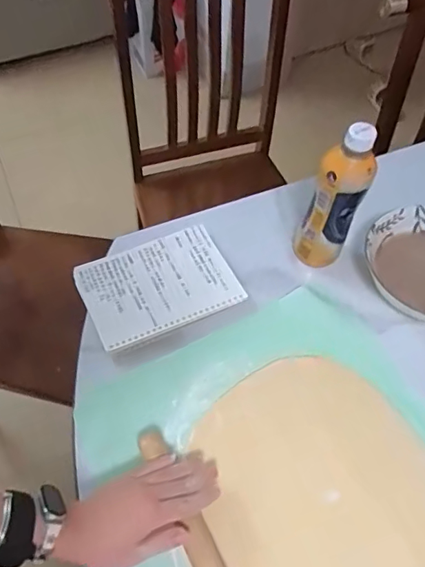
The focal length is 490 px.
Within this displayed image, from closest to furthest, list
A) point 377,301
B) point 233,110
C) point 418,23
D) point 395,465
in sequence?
point 395,465, point 377,301, point 418,23, point 233,110

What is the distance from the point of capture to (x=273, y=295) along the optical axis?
0.674 metres

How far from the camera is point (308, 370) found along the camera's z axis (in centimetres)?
60.4

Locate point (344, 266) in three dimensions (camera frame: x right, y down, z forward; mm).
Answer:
(175, -23, 702)

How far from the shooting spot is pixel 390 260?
0.699 m

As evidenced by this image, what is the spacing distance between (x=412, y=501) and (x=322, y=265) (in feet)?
1.006

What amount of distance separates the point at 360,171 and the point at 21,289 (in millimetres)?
797

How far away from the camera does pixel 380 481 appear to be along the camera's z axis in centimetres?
54.5

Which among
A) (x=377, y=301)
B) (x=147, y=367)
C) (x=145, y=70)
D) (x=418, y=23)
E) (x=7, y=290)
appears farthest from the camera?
(x=145, y=70)

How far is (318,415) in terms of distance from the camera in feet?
1.904

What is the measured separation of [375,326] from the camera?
2.186 feet

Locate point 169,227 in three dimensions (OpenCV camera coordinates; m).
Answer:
(-0.070, -0.083, 0.728)

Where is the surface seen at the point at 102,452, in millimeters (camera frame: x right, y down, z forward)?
(-129, 193, 546)

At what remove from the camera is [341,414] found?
578 millimetres

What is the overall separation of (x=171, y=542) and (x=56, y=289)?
0.748 m

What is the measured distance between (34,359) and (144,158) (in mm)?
561

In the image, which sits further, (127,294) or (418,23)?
(418,23)

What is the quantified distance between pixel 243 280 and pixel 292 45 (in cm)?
191.7

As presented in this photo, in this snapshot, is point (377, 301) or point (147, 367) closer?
point (147, 367)

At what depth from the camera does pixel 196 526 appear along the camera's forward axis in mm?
477

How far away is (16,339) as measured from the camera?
1062 millimetres

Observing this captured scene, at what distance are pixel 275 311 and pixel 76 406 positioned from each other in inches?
11.16

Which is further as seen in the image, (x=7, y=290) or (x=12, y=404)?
(x=12, y=404)
